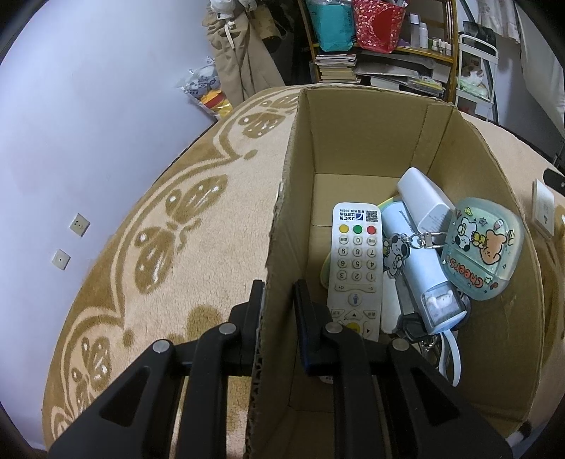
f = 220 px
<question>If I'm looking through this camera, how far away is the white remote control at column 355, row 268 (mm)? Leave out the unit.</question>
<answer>151</answer>
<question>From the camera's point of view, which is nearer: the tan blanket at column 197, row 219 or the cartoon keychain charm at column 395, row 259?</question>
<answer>cartoon keychain charm</answer>
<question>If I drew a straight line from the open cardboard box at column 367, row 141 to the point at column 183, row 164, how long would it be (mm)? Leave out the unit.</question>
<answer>315</answer>
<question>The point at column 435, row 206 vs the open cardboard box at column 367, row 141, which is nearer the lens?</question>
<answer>point at column 435, row 206</answer>
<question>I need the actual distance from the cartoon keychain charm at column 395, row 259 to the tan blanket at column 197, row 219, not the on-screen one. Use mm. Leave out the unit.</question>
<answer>227</answer>
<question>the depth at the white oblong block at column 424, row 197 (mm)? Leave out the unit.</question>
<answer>133</answer>
